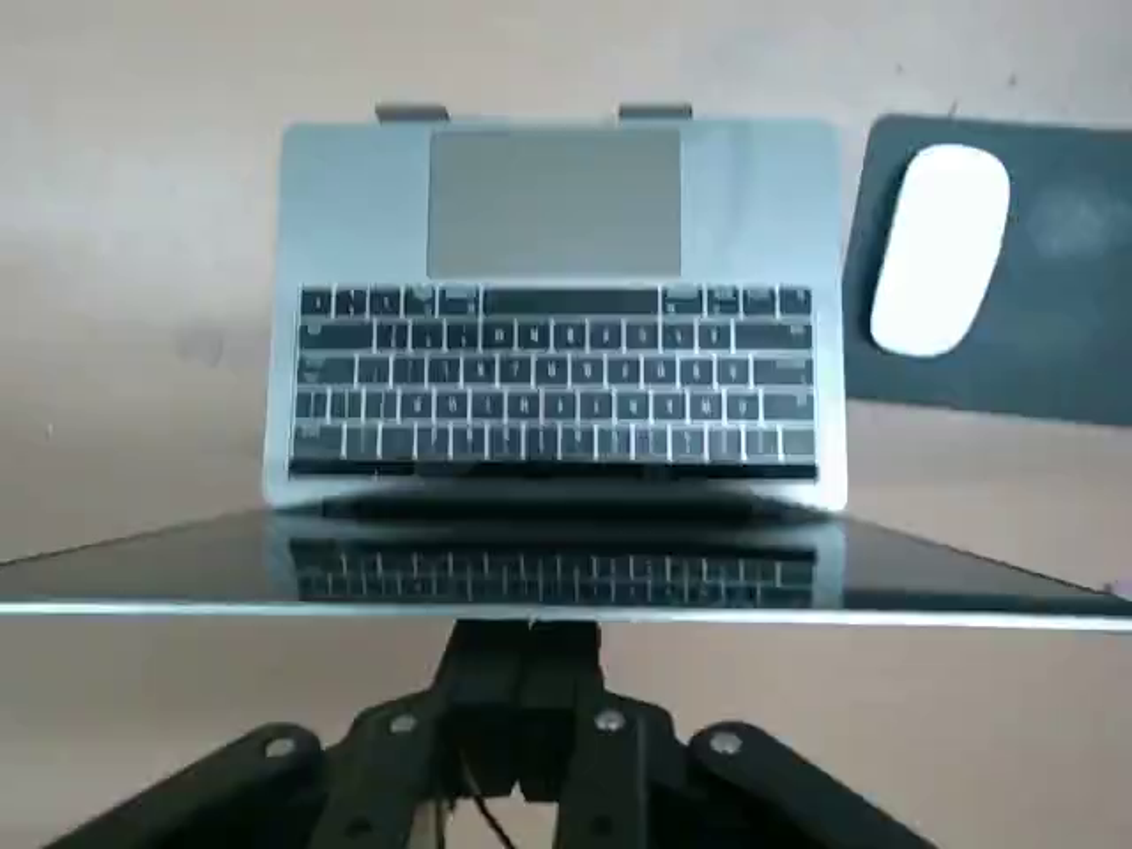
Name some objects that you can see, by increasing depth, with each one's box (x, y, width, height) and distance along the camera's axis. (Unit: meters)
silver laptop: [264, 119, 581, 392]; 0.358 m
white computer mouse: [870, 145, 140, 212]; 0.370 m
black mouse pad: [844, 115, 288, 311]; 0.401 m

